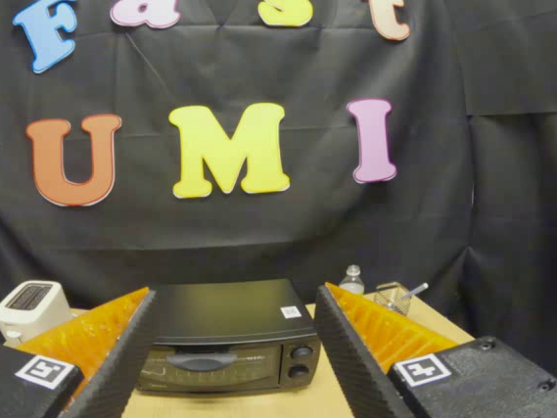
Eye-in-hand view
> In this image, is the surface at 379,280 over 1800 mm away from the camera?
No
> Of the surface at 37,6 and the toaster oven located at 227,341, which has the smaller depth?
Pretty sure it's the toaster oven located at 227,341.
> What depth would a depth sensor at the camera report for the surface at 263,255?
998 mm from the camera.
